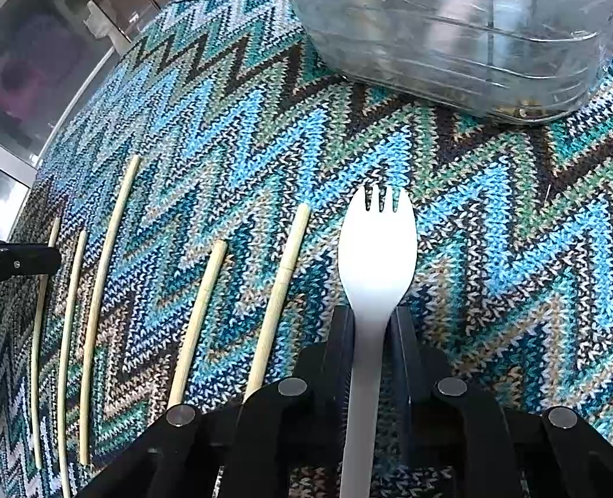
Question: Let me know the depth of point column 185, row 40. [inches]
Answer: 9.3 inches

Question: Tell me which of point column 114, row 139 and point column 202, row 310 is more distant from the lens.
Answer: point column 114, row 139

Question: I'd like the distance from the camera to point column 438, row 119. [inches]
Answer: 5.5 inches

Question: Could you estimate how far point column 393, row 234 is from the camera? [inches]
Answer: 5.0 inches

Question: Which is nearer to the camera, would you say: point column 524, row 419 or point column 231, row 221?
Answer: point column 524, row 419

